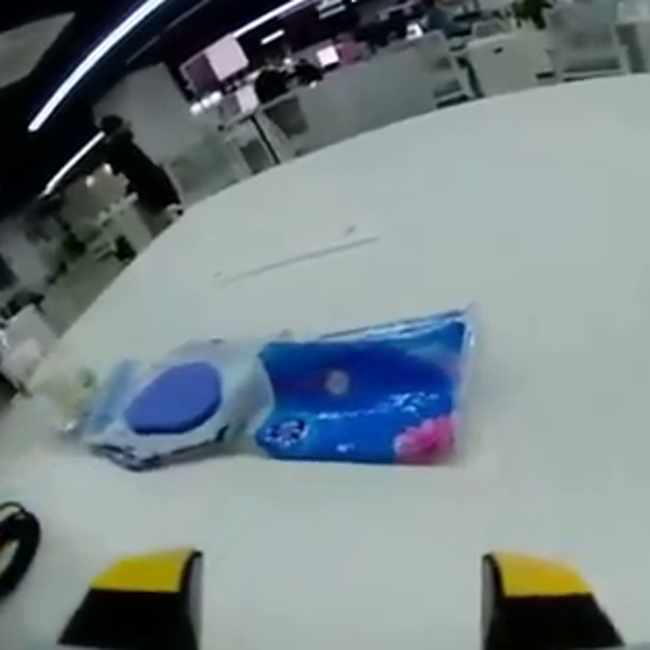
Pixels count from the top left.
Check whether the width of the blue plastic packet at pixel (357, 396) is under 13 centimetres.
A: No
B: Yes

B

